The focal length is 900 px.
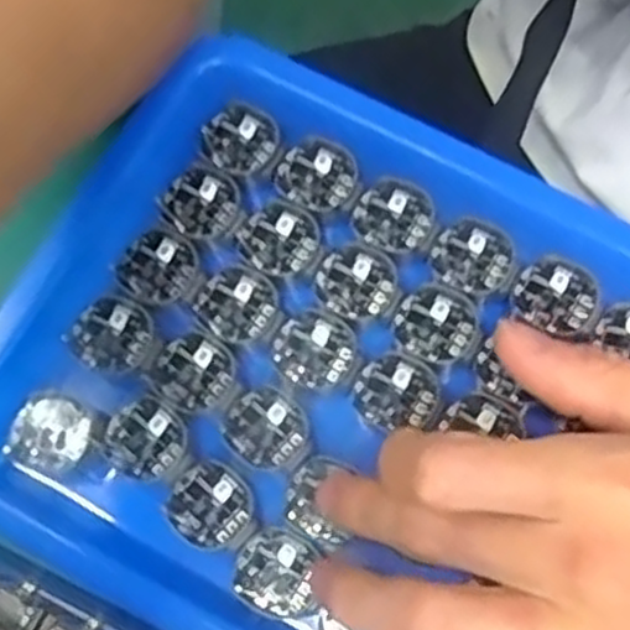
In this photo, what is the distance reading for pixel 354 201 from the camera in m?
0.301

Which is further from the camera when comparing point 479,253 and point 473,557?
point 479,253

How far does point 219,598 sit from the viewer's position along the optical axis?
263 millimetres

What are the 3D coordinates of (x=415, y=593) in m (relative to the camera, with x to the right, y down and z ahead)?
(0.023, 0.065, 0.206)

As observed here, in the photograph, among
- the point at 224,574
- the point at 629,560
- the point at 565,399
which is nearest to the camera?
the point at 629,560

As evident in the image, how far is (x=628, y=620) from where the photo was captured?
19.6 centimetres

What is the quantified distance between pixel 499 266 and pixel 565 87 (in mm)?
262

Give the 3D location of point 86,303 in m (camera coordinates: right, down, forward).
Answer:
(-0.072, -0.003, 0.299)

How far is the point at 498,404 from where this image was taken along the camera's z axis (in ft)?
0.897

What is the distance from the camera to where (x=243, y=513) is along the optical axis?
0.274 m

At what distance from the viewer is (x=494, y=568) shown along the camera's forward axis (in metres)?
0.209

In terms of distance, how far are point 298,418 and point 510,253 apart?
0.086 meters

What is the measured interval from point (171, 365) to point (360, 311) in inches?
2.44

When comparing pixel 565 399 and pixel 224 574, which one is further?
pixel 224 574

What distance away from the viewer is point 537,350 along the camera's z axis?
23.9cm

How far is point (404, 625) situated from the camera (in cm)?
20.5

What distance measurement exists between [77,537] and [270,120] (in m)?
0.148

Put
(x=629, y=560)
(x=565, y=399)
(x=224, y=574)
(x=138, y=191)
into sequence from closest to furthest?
(x=629, y=560)
(x=565, y=399)
(x=224, y=574)
(x=138, y=191)

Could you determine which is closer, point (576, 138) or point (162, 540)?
point (162, 540)

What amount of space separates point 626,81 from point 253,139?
9.96 inches

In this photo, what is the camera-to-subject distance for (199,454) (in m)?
0.281

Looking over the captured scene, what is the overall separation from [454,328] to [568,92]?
278 millimetres

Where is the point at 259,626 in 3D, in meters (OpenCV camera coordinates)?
(-0.016, 0.090, 0.256)
